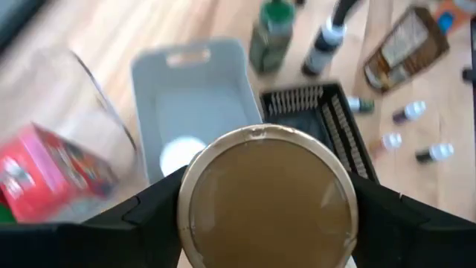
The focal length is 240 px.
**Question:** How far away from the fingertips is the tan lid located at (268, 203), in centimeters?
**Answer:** 3.0 centimeters

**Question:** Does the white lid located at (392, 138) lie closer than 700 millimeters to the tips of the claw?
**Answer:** yep

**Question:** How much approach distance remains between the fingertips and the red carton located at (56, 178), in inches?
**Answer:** 2.6 inches

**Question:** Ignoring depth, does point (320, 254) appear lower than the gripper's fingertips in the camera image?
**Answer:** yep

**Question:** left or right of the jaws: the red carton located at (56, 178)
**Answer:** left

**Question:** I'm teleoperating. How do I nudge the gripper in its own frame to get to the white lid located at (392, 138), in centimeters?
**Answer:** 19.0 centimeters to the right; 5.5 centimeters down; 20.0 centimeters forward

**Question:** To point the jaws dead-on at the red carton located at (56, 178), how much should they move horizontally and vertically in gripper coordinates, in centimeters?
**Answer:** 15.4 centimeters to the left; 3.9 centimeters down

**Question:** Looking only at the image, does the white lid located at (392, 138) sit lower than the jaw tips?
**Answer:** nope

